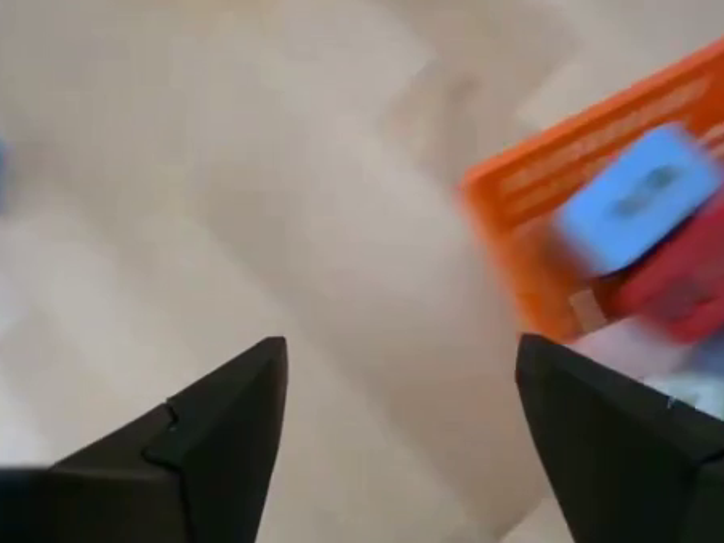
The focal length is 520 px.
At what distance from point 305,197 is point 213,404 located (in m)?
0.19

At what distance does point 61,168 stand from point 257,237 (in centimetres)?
12.7

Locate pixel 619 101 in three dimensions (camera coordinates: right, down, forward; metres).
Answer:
(0.085, -0.056, 0.172)

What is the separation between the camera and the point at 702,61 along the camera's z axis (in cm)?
16.9

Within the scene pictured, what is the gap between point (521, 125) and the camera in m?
0.23

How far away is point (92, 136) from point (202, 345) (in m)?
0.14

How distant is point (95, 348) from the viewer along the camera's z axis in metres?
0.27

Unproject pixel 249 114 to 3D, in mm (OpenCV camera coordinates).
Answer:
(-58, -80, 265)

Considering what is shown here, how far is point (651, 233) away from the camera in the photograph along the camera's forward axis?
0.537 ft

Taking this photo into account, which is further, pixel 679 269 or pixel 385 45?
pixel 385 45

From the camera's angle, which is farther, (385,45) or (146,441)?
(385,45)

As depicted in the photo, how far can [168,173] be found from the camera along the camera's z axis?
0.890 feet

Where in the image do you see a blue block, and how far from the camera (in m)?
[638,194], 0.166 m

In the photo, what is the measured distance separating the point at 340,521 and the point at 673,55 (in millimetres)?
249

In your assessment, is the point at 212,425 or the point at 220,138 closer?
the point at 212,425

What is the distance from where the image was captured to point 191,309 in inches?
10.17

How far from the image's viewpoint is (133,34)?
0.29 metres

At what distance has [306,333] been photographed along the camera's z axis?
243 mm
